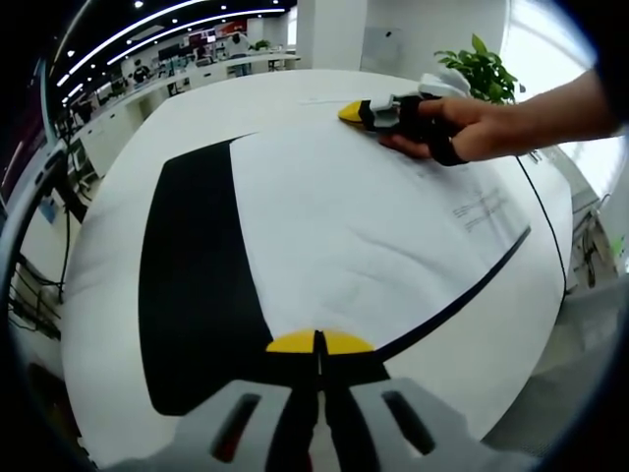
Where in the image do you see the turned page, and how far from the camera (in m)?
(364, 226), 0.169 m

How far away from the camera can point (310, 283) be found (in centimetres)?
14.0

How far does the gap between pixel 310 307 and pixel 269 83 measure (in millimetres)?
705

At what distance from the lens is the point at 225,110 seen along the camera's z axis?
365 millimetres

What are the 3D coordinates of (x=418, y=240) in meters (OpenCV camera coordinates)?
(0.086, 0.004, 0.161)

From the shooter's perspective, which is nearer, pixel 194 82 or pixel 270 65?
pixel 194 82

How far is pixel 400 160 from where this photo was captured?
23.5 centimetres

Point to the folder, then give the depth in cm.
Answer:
(188, 296), 13.0 cm

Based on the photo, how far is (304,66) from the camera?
212.5 centimetres

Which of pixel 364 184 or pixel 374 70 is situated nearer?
pixel 364 184

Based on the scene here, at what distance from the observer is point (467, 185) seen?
21.8cm

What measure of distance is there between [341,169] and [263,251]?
0.12 m

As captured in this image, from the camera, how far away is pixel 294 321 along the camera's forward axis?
0.406ft

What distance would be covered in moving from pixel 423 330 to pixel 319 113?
37.4 cm

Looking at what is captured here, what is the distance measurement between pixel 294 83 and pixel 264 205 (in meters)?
0.58

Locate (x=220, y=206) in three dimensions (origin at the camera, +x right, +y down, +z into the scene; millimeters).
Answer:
(-93, -28, 184)

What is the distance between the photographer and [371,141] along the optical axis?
0.26 m

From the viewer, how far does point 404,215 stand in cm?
17.8

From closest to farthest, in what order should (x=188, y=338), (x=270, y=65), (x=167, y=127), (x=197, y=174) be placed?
(x=188, y=338), (x=197, y=174), (x=167, y=127), (x=270, y=65)
